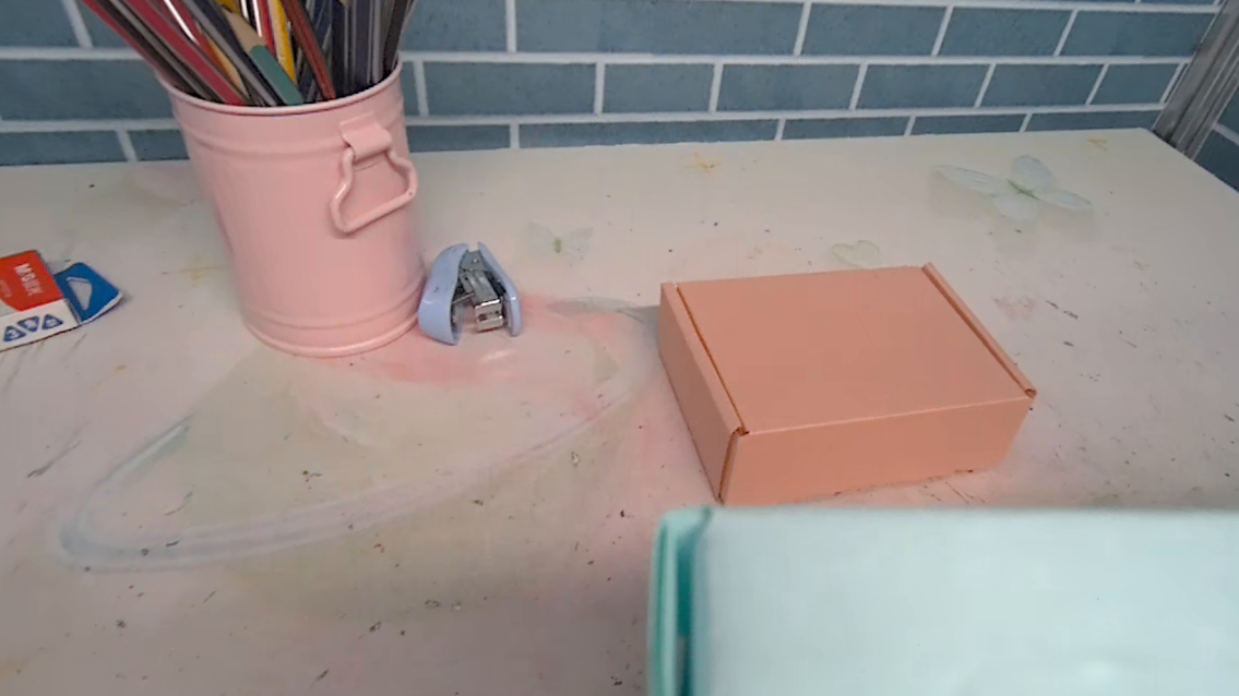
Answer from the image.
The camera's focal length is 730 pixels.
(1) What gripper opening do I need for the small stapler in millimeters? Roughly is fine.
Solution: 46
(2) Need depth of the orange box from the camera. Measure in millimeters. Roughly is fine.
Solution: 329
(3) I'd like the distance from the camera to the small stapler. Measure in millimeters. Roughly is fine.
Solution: 385
